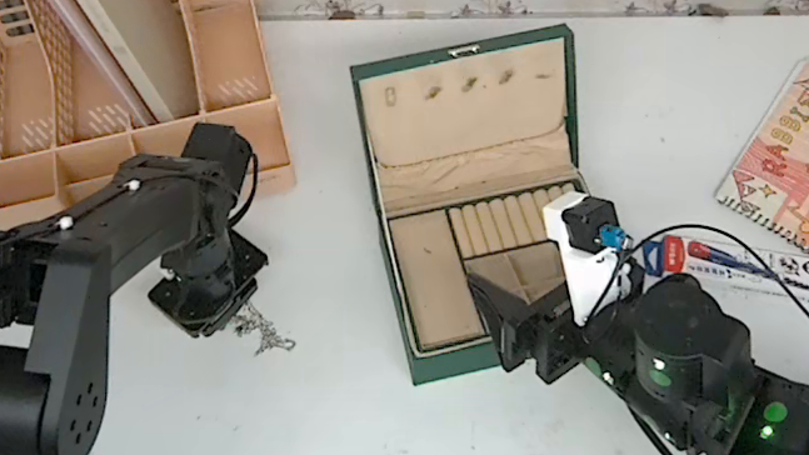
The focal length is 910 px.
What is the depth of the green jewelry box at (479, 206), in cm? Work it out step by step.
True size ≈ 21.9 cm
Endpoints: (380, 224), (578, 187)
Size in the image = sqrt((578 - 380)^2 + (224 - 187)^2) = 201 px
Depth = focal length * true size / size in the image = 910 * 21.9 / 201 = 99.1 cm
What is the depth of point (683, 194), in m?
1.047
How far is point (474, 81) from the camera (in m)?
0.942
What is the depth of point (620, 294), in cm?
70.1
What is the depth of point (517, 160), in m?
0.997
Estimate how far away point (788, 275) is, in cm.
97.1
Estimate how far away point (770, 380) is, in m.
0.628
